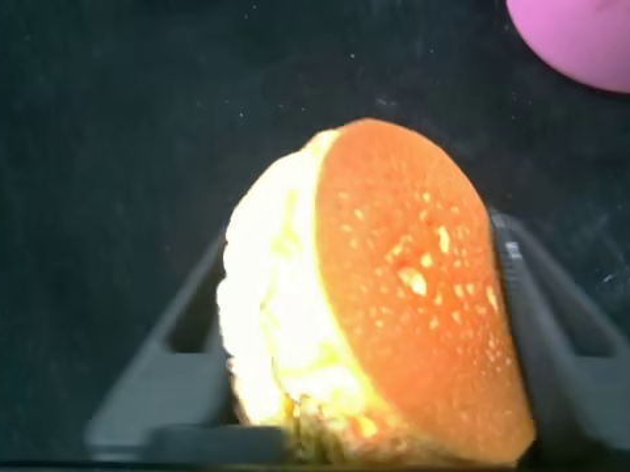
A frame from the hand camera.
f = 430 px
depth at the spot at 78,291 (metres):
0.14
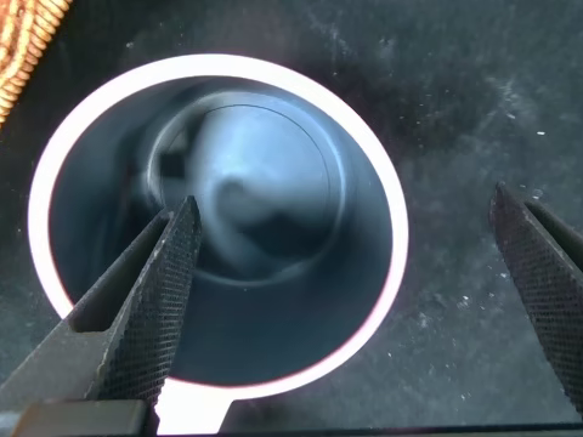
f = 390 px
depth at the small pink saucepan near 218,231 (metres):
0.14
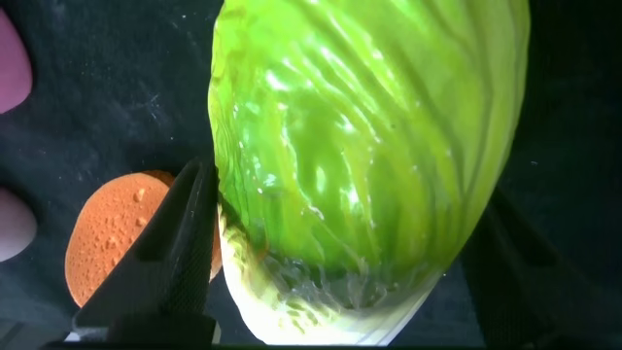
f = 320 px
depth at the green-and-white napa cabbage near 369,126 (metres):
0.07
